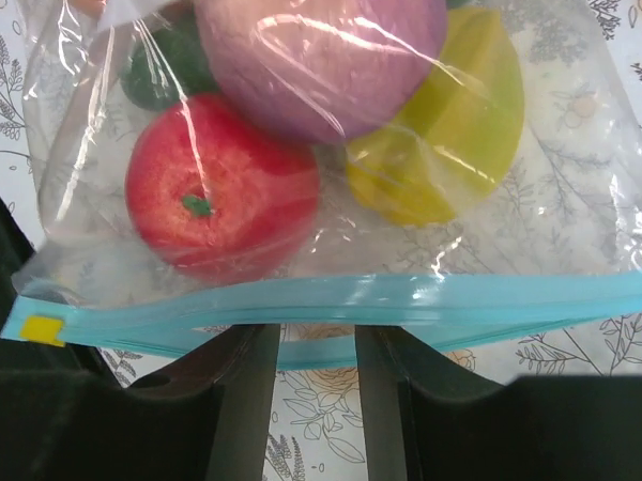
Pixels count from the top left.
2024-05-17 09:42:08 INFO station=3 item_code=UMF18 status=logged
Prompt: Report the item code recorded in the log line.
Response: The item code is UMF18.

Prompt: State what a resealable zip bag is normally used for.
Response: It is used to store things and keep them sealed inside.

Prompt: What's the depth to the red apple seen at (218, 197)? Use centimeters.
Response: 15.4 cm

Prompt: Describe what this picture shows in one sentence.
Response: A gripper's dark fingers are at the opening of a clear zip bag holding colourful fruit- or vegetable-like items, on a surface with a black-and-white botanical pattern.

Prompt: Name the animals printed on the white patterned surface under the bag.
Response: No animals are visible; the print shows plants.

